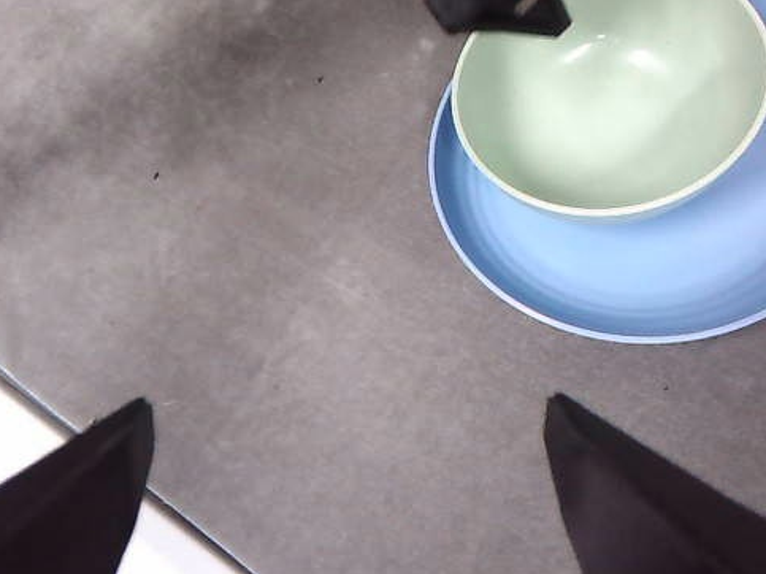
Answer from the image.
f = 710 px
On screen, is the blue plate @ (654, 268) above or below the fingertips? above
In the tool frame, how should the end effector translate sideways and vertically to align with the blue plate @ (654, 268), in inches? 5.7 to the right; 2.4 down
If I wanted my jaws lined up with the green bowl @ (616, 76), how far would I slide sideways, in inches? 5.7 to the right
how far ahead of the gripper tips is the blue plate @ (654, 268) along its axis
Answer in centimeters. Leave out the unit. 21.3
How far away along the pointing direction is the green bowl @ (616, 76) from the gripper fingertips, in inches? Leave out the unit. 11.5
